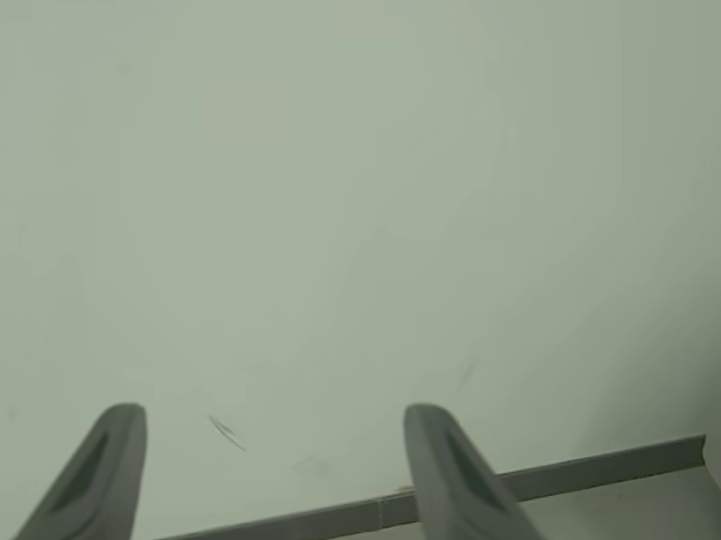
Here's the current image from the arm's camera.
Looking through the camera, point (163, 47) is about 485 mm away.
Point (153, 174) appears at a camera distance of 514 mm.
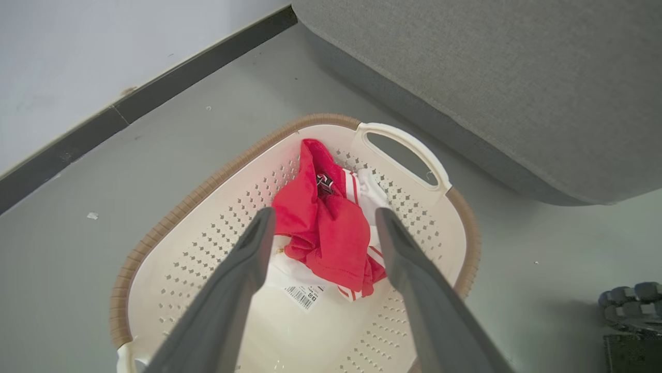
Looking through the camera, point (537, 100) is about 252 mm away.
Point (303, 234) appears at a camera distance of 283 mm.
